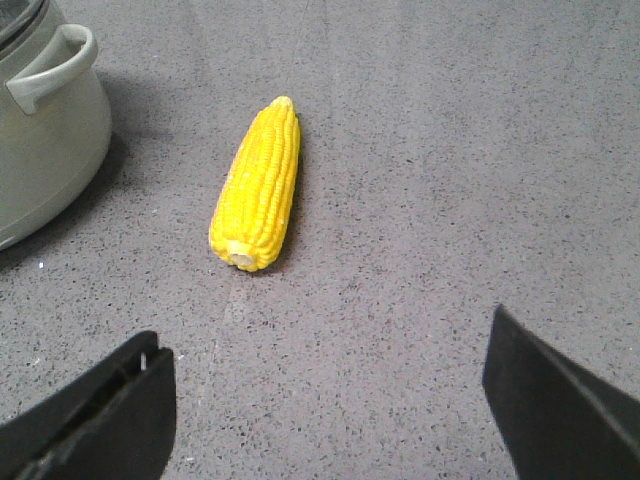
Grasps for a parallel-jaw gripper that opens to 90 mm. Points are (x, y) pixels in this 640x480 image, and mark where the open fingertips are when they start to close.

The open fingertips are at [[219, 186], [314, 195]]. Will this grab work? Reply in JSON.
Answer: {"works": true}

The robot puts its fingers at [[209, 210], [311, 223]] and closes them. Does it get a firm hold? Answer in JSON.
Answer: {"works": true}

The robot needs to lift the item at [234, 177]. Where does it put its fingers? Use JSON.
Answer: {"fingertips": [[226, 176], [313, 179]]}

